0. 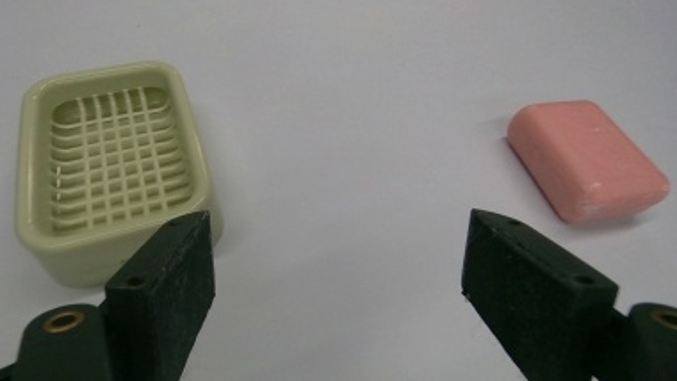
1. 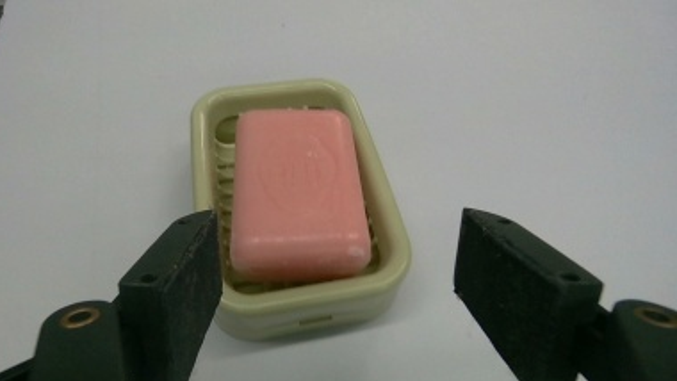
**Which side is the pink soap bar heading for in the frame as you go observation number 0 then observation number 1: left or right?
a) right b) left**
b) left

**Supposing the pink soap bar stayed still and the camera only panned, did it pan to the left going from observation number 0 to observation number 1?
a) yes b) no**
b) no

